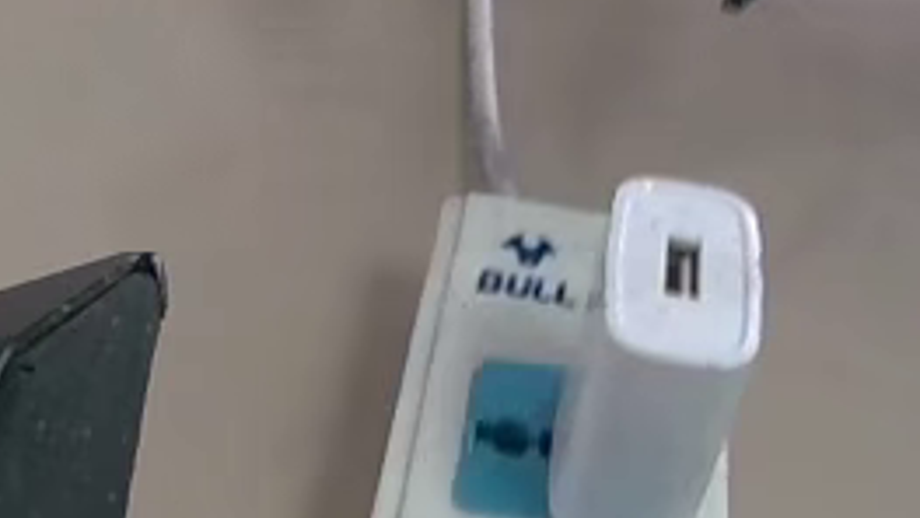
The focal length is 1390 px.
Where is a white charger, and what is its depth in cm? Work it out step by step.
Position in the image: (648, 404)
Endpoints: (586, 350), (741, 391)
Apparent span = sqrt((741 - 586)^2 + (391 - 350)^2) = 160 px
True span ≈ 2.2 cm
Depth = focal length * true span / apparent span = 1390 * 2.2 / 160 = 19.1 cm
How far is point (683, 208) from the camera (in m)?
0.211
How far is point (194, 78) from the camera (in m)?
0.340
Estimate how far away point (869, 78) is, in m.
0.377
